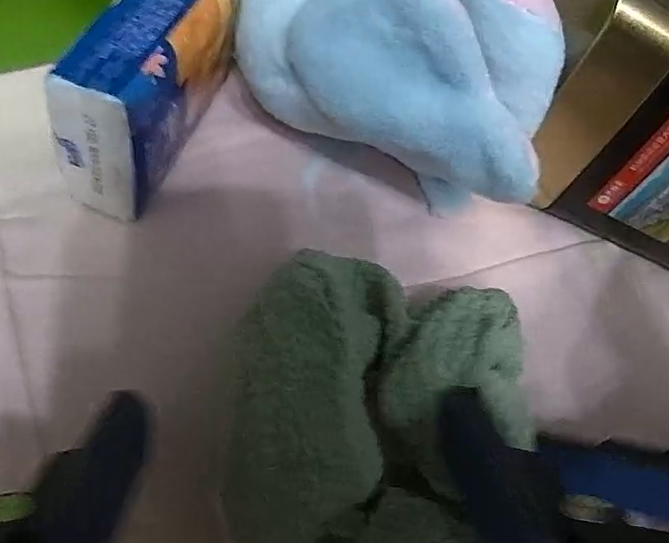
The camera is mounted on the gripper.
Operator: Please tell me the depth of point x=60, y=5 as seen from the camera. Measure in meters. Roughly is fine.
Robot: 0.15 m.
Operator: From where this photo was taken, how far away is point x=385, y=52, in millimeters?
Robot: 131 mm.
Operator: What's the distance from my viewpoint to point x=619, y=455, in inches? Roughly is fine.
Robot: 5 in.
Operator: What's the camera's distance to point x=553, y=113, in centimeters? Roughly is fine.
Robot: 16 cm.
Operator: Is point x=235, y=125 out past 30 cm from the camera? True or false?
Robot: False.
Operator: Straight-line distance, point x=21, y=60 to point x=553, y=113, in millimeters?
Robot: 181 mm.
